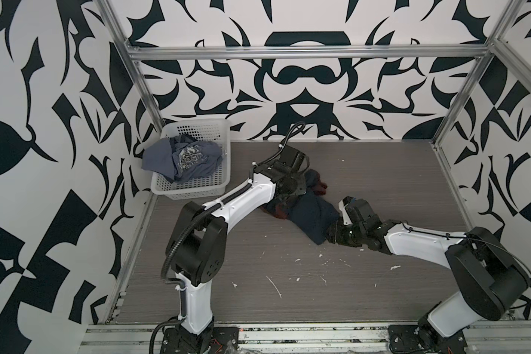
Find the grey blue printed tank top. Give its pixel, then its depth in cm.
(169, 157), 103.0 cm
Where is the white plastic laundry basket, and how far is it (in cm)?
(217, 132), 120.2 cm
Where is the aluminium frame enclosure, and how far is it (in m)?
(131, 53), 0.941 m
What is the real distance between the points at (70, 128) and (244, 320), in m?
0.686
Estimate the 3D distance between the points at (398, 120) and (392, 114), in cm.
3.7
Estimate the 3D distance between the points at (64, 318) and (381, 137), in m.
1.233
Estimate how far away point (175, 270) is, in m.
0.542
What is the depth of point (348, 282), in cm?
86.2
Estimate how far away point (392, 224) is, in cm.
68.8
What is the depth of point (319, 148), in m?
1.267
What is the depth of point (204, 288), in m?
0.589
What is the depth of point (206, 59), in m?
0.987
